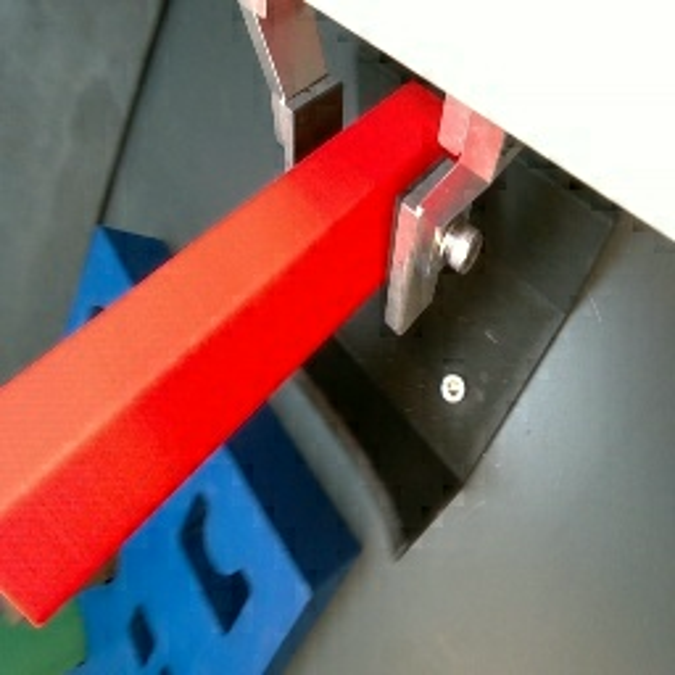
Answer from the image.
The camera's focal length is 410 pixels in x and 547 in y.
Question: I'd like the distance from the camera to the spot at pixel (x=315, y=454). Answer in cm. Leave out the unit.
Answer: 24.0

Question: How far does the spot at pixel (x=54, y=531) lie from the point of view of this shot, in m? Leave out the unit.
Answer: 0.088

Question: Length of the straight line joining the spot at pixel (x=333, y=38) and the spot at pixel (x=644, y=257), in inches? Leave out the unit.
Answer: 7.0

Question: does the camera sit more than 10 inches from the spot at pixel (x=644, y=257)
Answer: No.

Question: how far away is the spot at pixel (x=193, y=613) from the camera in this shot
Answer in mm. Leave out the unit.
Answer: 222

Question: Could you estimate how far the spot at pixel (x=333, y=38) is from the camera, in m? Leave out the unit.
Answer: 0.235

